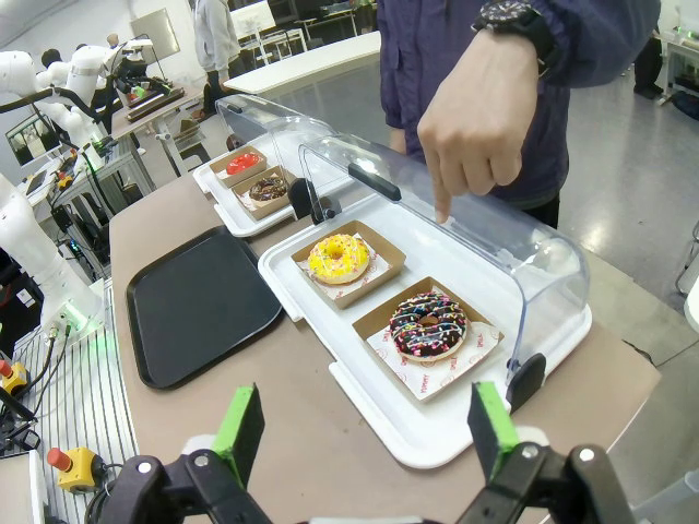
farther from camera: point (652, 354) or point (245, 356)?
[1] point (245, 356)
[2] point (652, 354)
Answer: [2] point (652, 354)
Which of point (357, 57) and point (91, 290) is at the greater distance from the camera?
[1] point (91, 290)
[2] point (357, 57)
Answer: [2] point (357, 57)
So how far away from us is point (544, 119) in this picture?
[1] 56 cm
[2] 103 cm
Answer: [1] 56 cm
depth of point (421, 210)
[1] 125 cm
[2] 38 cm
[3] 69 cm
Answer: [2] 38 cm
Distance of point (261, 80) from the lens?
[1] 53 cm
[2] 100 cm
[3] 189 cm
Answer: [3] 189 cm
